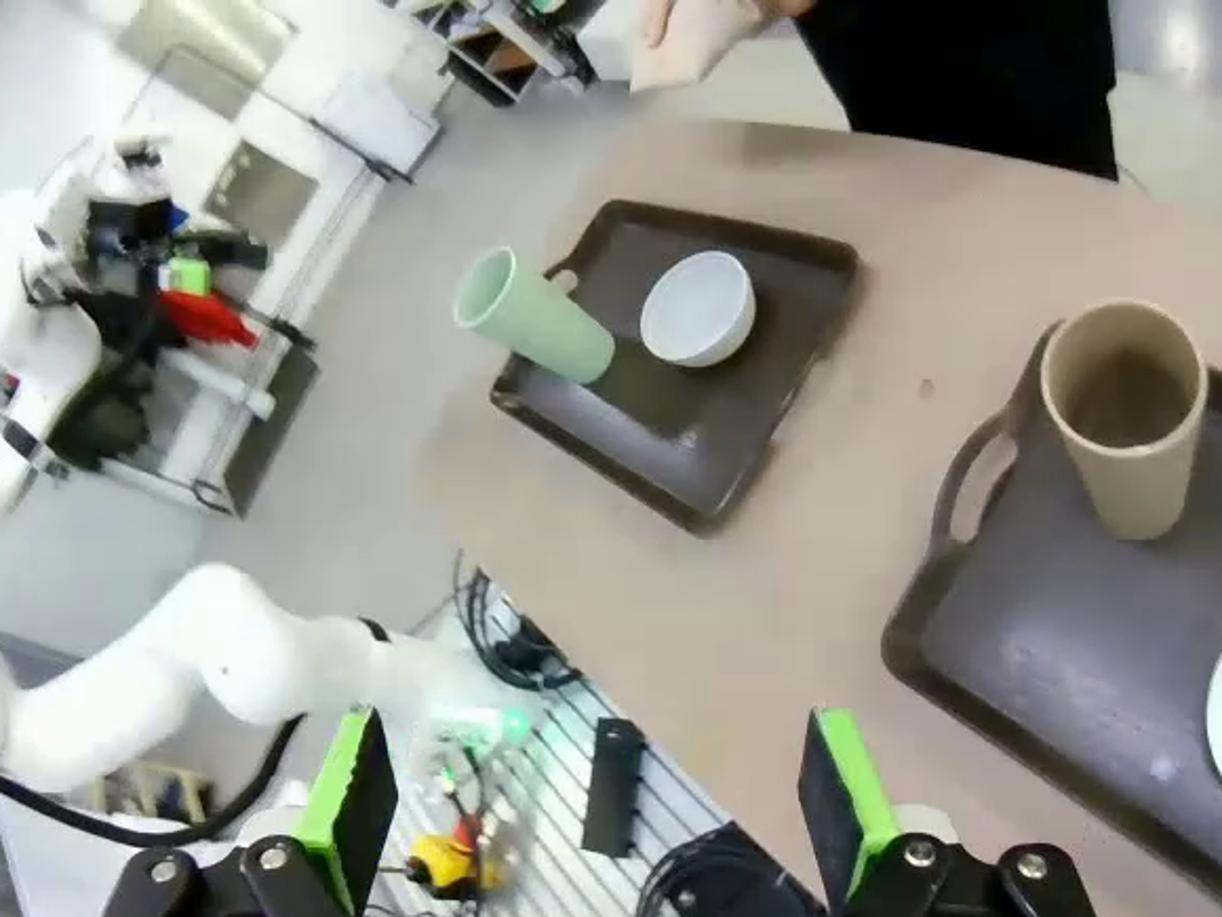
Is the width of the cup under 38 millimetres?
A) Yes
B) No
B
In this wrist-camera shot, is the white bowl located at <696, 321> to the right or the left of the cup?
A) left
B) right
B
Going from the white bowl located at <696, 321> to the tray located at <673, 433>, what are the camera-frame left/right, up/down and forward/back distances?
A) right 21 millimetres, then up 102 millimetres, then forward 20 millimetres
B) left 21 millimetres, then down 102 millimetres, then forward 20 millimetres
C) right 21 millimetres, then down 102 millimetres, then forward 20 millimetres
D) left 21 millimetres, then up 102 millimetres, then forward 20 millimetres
B
